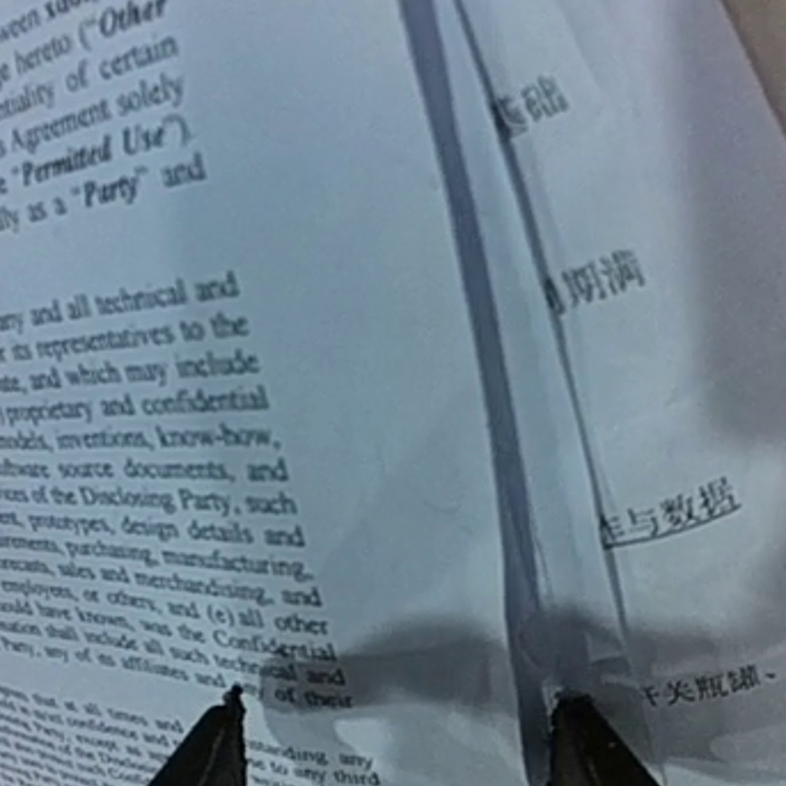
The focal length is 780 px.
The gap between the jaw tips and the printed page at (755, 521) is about 2.1 inches.
